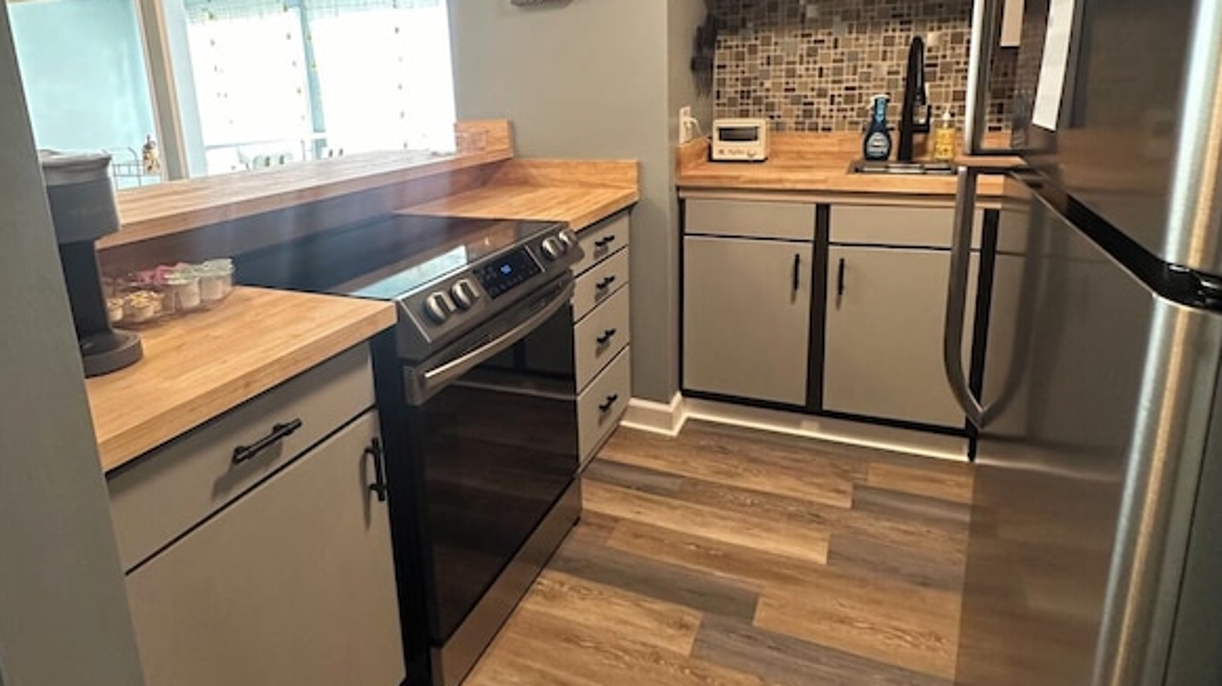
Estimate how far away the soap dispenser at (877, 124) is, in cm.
261.3
